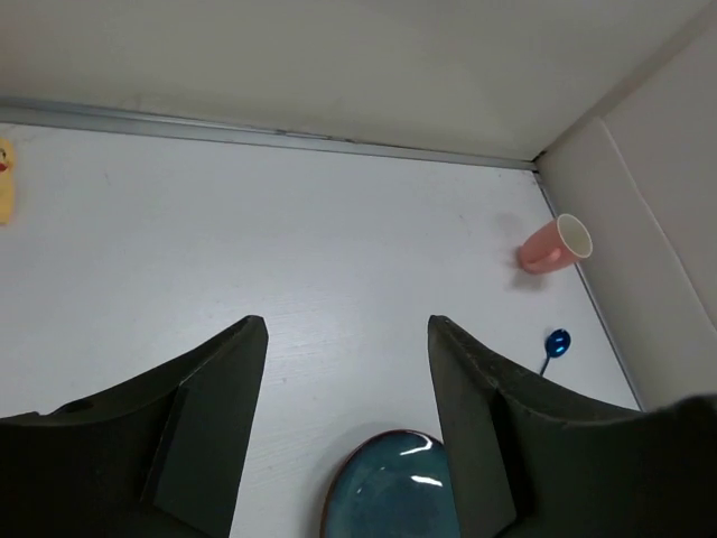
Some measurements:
(1) how wide is the pink cup near [561, 243], more than 5 cm? Yes or no?
Solution: Yes
(2) ok so the dark teal plate near [392, 492] and the pink cup near [561, 243], which one is further away from the camera in this shot
Solution: pink cup
